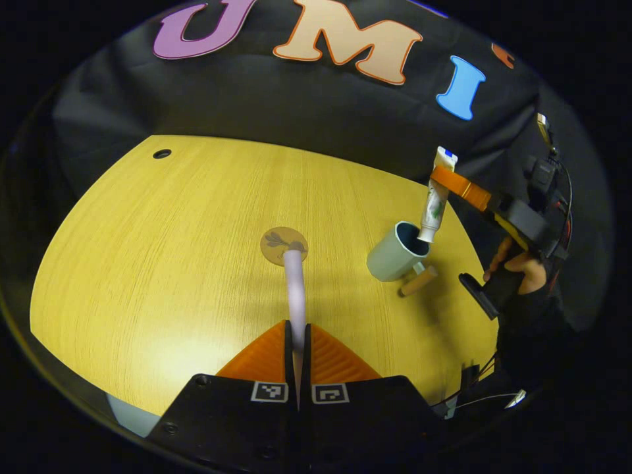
Pixel <214, 299> and pixel <297, 261> differ in depth, and the closer of them is pixel <297, 261>.
The distance separating pixel <370, 232> and pixel <334, 289> is roughly 6in.
The straight-line distance between pixel <385, 361> and pixel <297, 261> is 9in.
From the look of it, pixel <297, 170> is 18in from the camera.
The z-distance from the camera to pixel <334, 289> is 11in.
Pixel <245, 299> sits 9in from the camera.
Pixel <385, 361> lies at roughly 9in from the camera.
Pixel <214, 299> and pixel <297, 170> are 14in apart.
